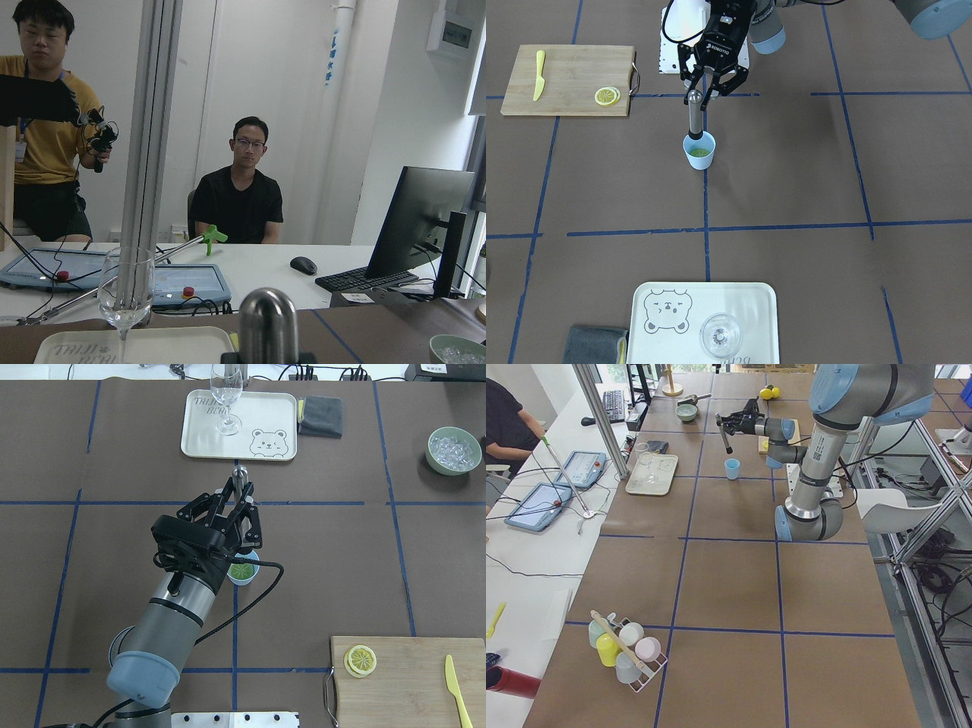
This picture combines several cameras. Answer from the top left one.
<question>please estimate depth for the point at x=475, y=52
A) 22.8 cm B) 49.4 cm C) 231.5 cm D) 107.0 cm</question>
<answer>C</answer>
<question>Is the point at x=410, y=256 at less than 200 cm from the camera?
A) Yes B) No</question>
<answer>A</answer>
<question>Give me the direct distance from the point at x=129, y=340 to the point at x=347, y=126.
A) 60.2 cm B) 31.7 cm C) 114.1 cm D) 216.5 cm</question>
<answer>D</answer>
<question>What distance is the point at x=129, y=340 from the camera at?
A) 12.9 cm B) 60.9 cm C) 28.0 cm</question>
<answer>B</answer>
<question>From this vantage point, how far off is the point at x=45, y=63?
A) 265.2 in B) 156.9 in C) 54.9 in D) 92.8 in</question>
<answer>C</answer>
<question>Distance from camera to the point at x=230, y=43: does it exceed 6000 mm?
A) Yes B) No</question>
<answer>B</answer>
